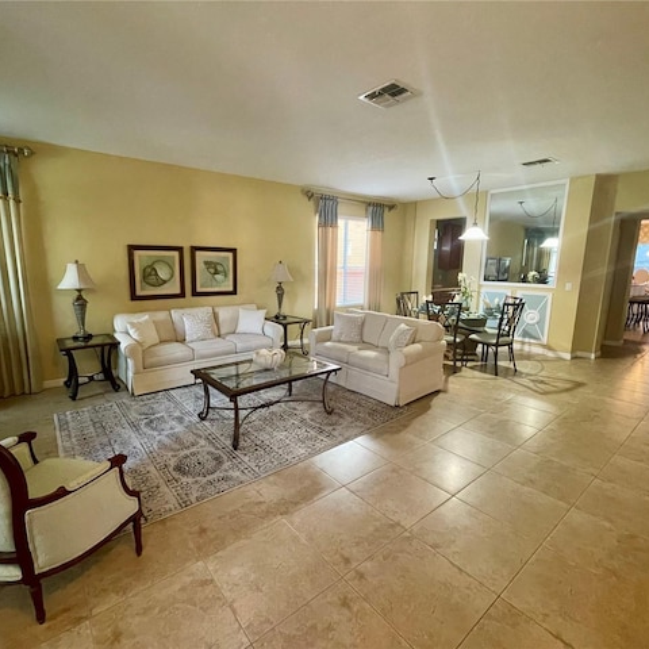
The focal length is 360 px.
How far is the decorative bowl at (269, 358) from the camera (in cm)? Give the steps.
Edge pixels: (252, 358), (285, 358)
Real span ≈ 32.3 cm
Span in the image = 285 − 252 = 33 px
Depth = focal length × real span ÷ span in the image = 360 × 32.3 ÷ 33 = 352.4 cm
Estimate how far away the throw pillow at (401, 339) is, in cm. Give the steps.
Edge pixels: (407, 324), (390, 352)
Real span ≈ 34.9 cm
Span in the image = √((407 − 390)² + (352 − 324)²) = 33 px
Depth = focal length × real span ÷ span in the image = 360 × 34.9 ÷ 33 = 380.7 cm
